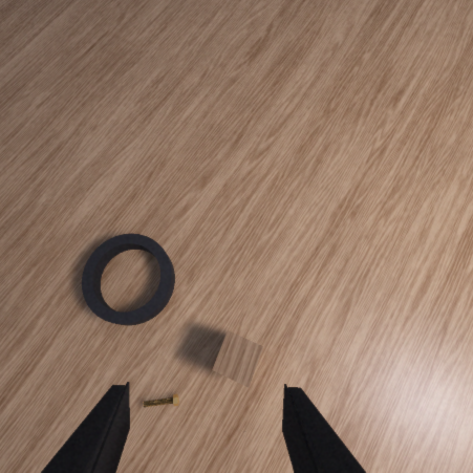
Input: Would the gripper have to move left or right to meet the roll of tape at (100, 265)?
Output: Hmm, left.
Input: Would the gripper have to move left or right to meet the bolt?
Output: Hmm, left.
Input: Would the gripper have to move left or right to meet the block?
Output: Hmm, right.
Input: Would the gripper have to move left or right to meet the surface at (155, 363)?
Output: Hmm, left.
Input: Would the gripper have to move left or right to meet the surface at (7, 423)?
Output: Hmm, left.
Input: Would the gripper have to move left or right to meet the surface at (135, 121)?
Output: Hmm, left.
